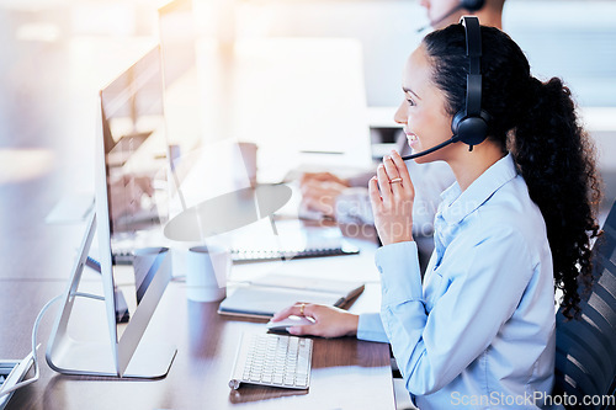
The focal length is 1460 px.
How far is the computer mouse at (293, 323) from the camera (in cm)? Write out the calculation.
Endpoints: (267, 329), (311, 317)
Actual size ~ 7.7 cm
Size in the image = sqrt((311 - 267)**2 + (329 - 317)**2) = 46 px
Depth = focal length * actual size / size in the image = 1460 * 7.7 / 46 = 244.4 cm
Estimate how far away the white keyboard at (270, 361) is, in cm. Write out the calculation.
Endpoints: (234, 361), (311, 361)
Actual size ~ 12.5 cm
Size in the image = 311 - 234 = 77 px
Depth = focal length * actual size / size in the image = 1460 * 12.5 / 77 = 237.0 cm
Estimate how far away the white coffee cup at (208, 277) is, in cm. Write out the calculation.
Endpoints: (207, 246), (207, 302)
Actual size ~ 10.0 cm
Size in the image = 302 - 246 = 56 px
Depth = focal length * actual size / size in the image = 1460 * 10.0 / 56 = 260.7 cm
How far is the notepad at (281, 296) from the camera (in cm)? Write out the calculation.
Endpoints: (227, 295), (359, 295)
Actual size ~ 23.8 cm
Size in the image = 359 - 227 = 132 px
Depth = focal length * actual size / size in the image = 1460 * 23.8 / 132 = 263.2 cm
